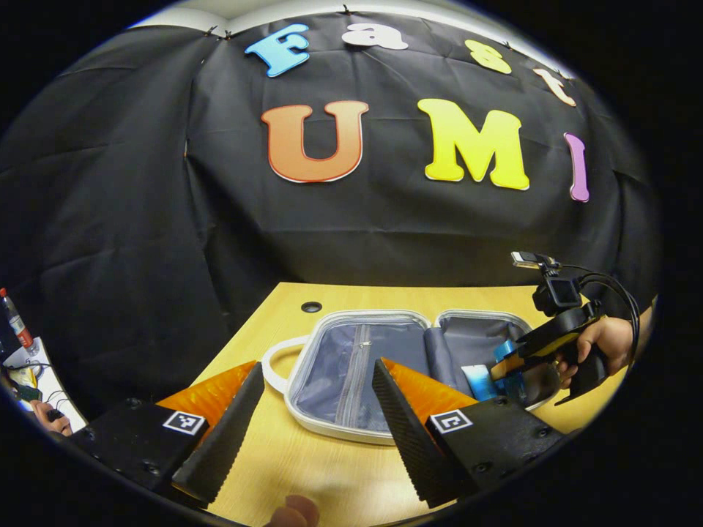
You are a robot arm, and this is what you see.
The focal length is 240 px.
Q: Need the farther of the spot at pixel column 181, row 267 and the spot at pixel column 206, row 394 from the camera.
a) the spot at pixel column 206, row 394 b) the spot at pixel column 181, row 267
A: b)
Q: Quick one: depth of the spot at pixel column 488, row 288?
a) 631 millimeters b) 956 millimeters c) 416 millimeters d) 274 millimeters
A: a)
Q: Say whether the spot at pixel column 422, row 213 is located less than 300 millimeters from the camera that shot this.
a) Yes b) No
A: b)
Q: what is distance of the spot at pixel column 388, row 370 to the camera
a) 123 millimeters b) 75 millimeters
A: a)
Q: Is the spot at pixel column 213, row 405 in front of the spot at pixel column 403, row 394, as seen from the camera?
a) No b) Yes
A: b)
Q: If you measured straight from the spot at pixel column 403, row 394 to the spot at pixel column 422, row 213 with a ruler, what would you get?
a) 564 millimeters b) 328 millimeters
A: a)
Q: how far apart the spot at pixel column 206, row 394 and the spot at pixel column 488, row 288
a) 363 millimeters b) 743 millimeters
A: b)
